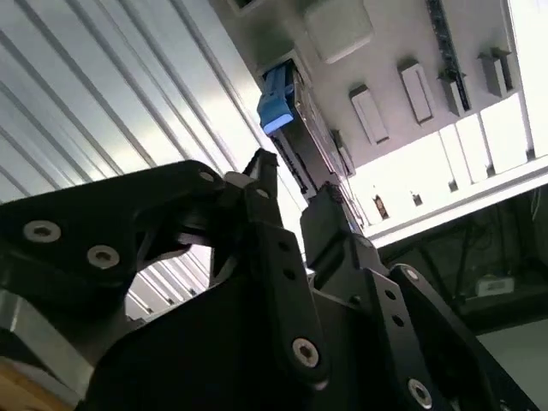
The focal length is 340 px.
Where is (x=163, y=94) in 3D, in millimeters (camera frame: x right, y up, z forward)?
(-107, 108, 335)

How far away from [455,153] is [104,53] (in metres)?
0.361

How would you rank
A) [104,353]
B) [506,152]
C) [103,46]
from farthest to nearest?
1. [506,152]
2. [103,46]
3. [104,353]

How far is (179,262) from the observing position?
45.1 centimetres

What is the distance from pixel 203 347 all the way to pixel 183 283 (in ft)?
1.417

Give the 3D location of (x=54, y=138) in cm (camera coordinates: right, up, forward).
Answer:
(-23.5, 7.1, 36.3)

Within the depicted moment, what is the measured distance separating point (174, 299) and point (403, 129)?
1.235 ft

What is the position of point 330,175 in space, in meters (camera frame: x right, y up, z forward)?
(0.034, 0.016, 0.199)

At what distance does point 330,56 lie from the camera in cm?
17.4

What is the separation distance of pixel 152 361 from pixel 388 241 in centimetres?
39.3

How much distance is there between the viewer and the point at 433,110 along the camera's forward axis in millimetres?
313

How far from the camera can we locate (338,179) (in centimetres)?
20.5

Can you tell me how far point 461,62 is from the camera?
0.981 ft

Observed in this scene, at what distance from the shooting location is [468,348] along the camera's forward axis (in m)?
0.091

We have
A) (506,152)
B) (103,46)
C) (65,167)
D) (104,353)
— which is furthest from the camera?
(65,167)

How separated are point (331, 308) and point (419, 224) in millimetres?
355

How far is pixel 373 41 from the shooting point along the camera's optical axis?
0.960 ft

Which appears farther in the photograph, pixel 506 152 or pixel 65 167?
pixel 65 167

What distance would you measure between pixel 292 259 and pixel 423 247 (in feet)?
4.899

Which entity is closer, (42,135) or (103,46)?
(103,46)

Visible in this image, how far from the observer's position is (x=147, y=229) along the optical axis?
91mm

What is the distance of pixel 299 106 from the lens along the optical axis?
18.5 cm

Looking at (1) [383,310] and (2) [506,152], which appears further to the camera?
(2) [506,152]
